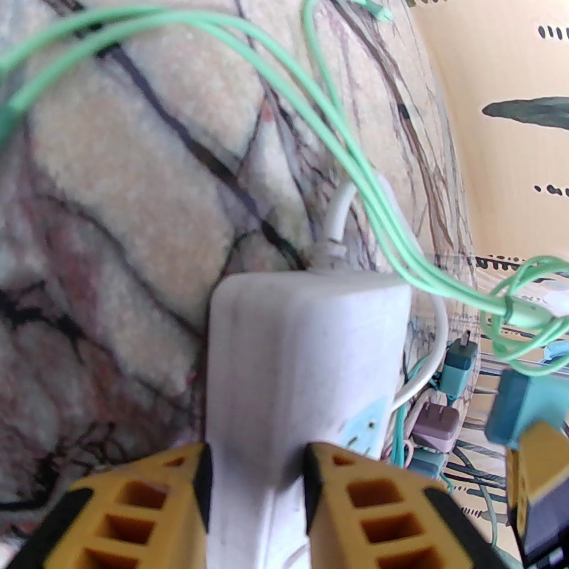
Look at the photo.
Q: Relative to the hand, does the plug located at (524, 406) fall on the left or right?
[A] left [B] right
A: [B] right
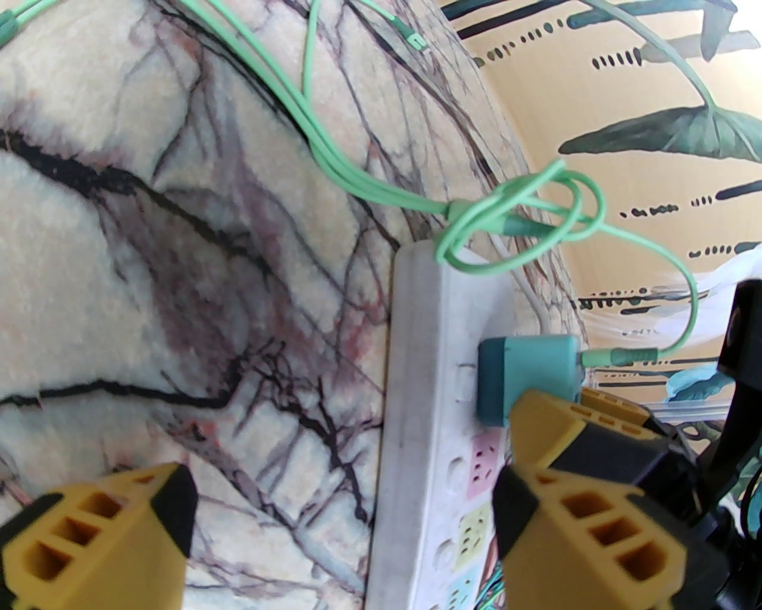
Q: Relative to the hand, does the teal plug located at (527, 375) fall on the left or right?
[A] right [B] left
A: [A] right
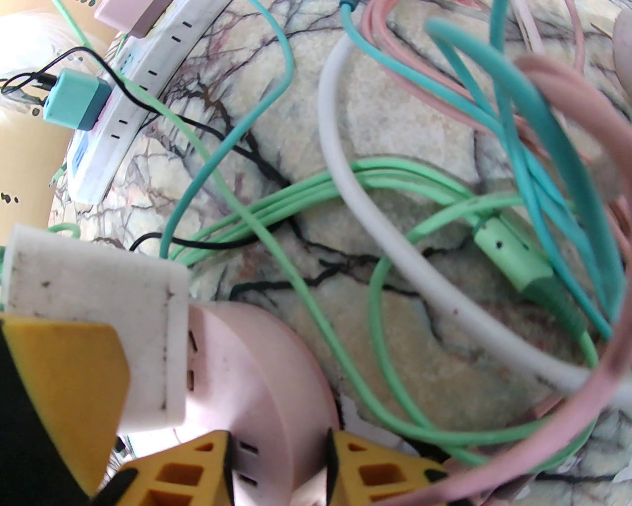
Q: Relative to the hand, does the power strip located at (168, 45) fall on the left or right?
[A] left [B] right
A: [A] left
